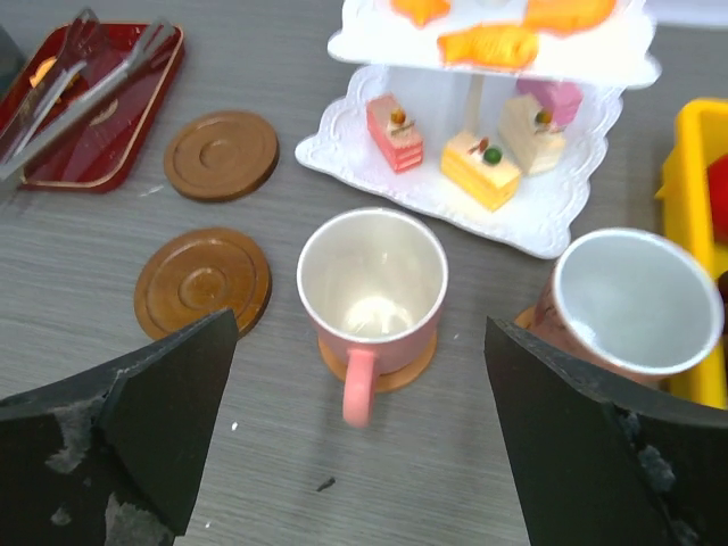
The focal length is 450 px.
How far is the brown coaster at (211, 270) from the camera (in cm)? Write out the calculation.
Actual span ≈ 11.0 cm
Edges: (137, 284), (270, 280)
Span in pixels = √((270 − 137)² + (284 − 280)²) = 133 px
Depth = focal length × actual span ÷ span in pixels = 450 × 11.0 ÷ 133 = 37.2 cm
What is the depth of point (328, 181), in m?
0.410
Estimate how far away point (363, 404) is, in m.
0.222
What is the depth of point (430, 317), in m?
0.226
